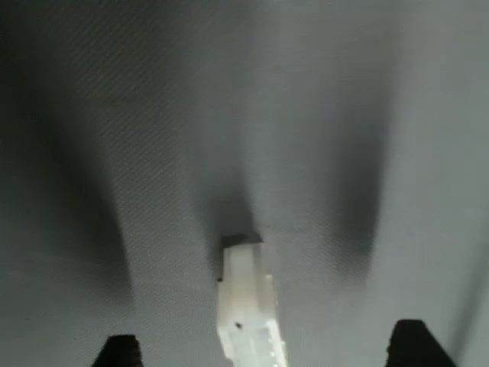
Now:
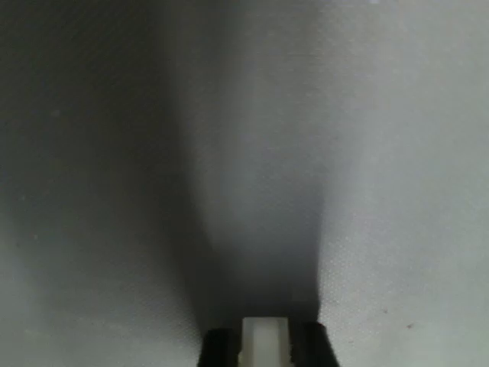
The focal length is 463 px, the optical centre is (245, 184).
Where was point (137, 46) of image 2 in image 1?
out of view
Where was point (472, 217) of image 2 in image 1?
[407, 143]
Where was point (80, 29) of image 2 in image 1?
out of view
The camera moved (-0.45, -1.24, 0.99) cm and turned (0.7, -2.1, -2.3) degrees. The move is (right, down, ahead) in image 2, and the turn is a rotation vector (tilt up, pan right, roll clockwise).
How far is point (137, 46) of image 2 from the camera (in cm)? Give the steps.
In image 1: out of view, so can't triangulate
Depth by eye: about 7.3 cm
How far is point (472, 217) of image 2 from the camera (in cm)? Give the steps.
In image 1: (407, 143)
Lens distortion: small
With the camera's turn undone = (407, 143) rotated by (-0.7, 2.1, 2.3) degrees = (428, 155)
Parallax in y = 155 - 217 = -62 px
Pixels from centre = 155 - 184 = -29 px
Depth = (focal length * move down - pixels from centre * move ahead) / parallax = (463 * (-1.24) - (-29) * 0.99) / (-62) = (-574.12 - (-28.71)) / (-62) = -545.41 / (-62) = 8.8 cm
